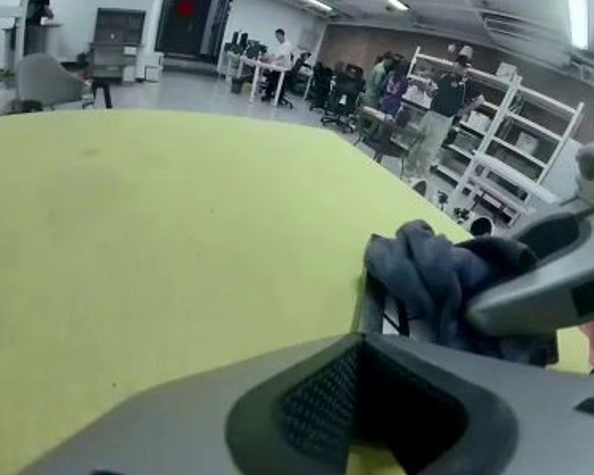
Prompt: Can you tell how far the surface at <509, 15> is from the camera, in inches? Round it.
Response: 64

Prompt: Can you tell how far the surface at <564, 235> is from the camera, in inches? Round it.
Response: 4

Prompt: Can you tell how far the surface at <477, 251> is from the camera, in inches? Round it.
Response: 5

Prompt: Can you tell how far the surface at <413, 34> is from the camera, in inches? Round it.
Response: 136

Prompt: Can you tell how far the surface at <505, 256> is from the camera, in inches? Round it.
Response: 4

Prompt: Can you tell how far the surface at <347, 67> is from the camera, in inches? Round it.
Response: 133

